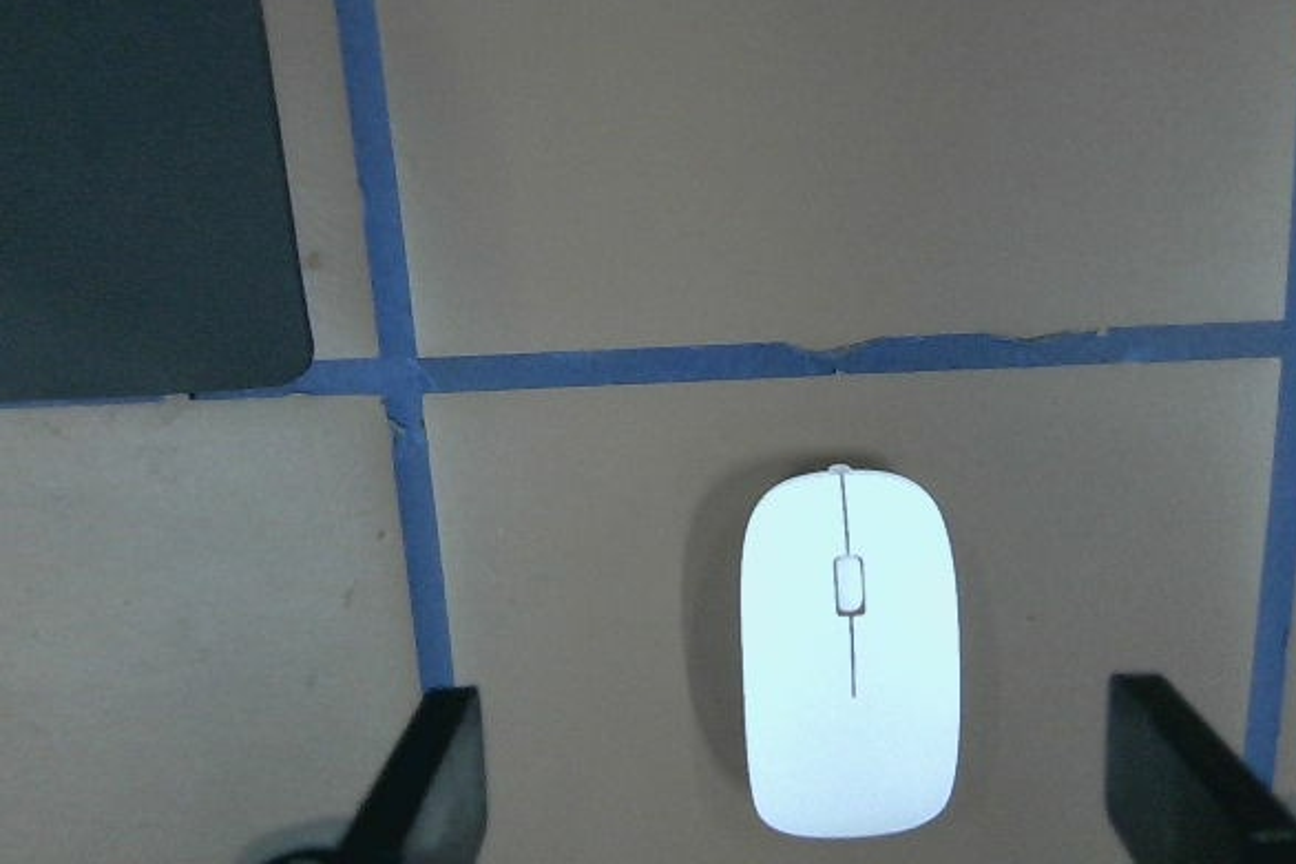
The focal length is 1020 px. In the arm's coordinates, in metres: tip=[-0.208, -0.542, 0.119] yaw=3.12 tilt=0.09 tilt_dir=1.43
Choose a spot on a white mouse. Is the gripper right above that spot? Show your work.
White mouse: pixel (848, 560)
Going straight down, the gripper lands at: (762, 463)
Gap right in the picture ≈ 0.021 m
Gap up in the picture ≈ -0.023 m
Picture right, in the arm's axes = (cos(yaw), sin(yaw)) = (cos(3.12), sin(3.12)) = (-1.000, 0.022)
Picture up, in the arm's axes = (-sin(yaw), cos(yaw)) = (-0.022, -1.000)
Move = gap right · picture right + gap up · picture up = 0.021 · (-1.000, 0.022) + (-0.023) · (-0.022, -1.000) = (-0.020, 0.023) m
Goal = tip + move = (-0.208, -0.542) + (-0.020, 0.023) = (-0.228, -0.519) m
Distance to move = √((-0.020)² + 0.023²) = 0.030 m
Lined up (within 0.02 m)? 0.030 ≥ 0.02, so no
